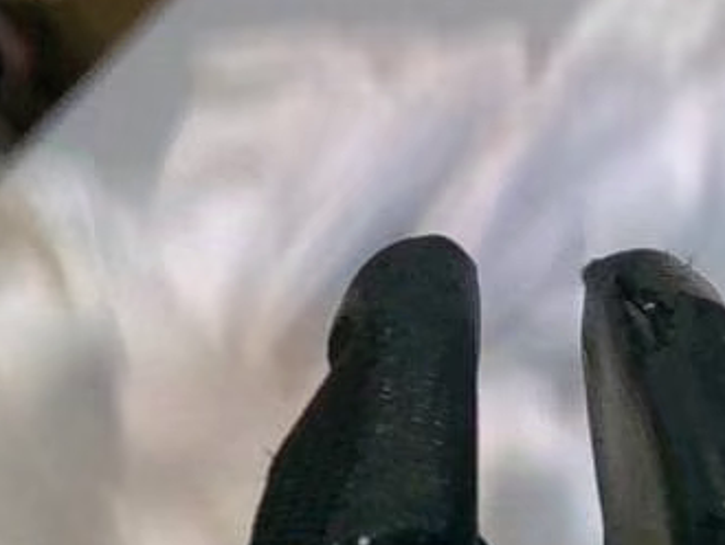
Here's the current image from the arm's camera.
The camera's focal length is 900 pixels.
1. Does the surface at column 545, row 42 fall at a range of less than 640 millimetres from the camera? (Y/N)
Y
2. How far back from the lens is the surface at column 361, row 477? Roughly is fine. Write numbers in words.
sixty-three millimetres
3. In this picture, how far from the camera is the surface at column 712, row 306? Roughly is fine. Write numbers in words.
seventy-seven millimetres
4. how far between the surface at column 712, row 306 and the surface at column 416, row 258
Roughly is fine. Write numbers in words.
thirty millimetres
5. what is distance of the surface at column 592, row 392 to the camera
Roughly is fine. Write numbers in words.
eighty-nine millimetres
